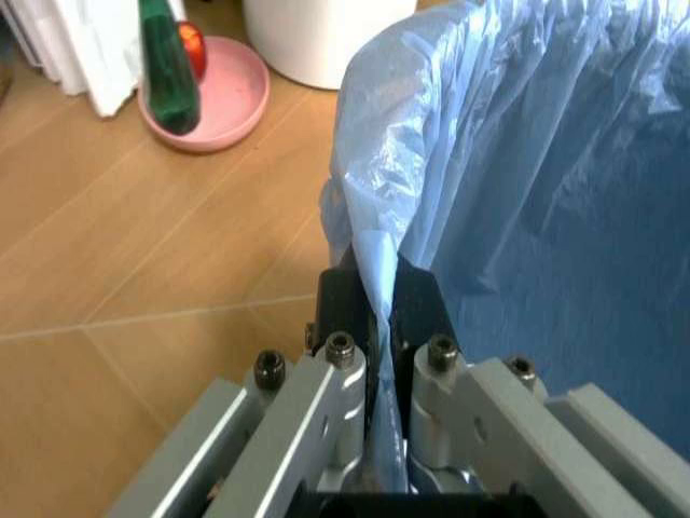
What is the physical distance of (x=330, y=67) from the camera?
0.63 metres

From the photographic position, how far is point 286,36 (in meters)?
0.62

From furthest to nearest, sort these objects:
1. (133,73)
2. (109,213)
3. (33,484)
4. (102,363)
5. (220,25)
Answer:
(220,25) > (133,73) > (109,213) > (102,363) > (33,484)

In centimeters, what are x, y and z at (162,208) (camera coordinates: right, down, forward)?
(-26.6, -5.9, 51.6)

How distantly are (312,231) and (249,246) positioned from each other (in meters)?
0.09

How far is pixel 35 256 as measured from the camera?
0.47m

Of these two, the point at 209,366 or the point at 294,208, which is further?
the point at 294,208

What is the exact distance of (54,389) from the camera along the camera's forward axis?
402mm

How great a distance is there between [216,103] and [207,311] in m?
0.30

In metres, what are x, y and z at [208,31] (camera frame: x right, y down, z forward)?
(-0.269, -0.347, 0.701)

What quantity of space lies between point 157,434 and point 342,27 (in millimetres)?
527

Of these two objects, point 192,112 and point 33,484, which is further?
point 192,112

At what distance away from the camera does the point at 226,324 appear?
0.46 metres

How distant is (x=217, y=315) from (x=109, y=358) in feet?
0.42

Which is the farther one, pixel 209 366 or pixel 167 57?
pixel 167 57

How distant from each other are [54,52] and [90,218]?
0.710 feet

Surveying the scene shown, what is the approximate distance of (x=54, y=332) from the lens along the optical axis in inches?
16.85

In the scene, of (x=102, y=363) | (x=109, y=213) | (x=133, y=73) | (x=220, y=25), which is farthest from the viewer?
(x=220, y=25)

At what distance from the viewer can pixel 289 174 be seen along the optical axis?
22.49 inches

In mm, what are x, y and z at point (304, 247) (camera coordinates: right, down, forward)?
(-55, -16, 517)

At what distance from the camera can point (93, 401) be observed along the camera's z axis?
1.315 feet

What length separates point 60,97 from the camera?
0.58 m

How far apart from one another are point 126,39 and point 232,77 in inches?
6.47
